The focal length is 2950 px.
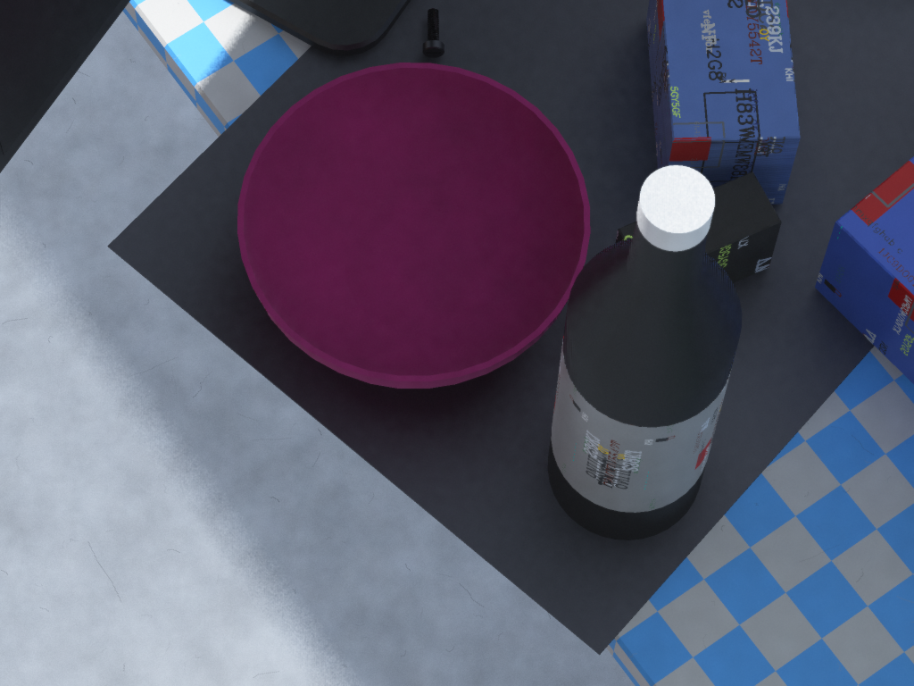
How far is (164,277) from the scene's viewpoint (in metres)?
1.48

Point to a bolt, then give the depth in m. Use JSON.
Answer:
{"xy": [433, 36], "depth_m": 1.532}

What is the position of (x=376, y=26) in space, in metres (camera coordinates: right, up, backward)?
(-0.042, 0.164, -1.531)

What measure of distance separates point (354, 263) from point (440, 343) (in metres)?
0.06

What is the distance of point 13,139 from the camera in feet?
4.50

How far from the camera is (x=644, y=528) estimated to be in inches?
55.90

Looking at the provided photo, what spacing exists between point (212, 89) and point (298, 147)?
0.267 ft

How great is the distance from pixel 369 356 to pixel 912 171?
280 millimetres

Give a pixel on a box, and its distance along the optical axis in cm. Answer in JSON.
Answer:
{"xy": [724, 89], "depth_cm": 144.7}

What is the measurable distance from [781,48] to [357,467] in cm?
81.7

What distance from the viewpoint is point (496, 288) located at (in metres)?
1.48

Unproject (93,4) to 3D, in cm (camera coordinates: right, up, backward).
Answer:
(-17.0, 15.8, -137.5)

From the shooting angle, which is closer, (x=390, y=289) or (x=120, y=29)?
(x=390, y=289)

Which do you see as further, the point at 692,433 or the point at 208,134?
the point at 208,134

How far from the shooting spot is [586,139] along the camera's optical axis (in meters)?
1.52

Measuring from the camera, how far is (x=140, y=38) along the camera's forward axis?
7.680ft

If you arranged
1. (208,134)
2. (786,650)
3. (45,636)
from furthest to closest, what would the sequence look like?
(208,134) > (45,636) > (786,650)

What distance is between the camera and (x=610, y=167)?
151.3cm

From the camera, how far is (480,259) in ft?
4.88
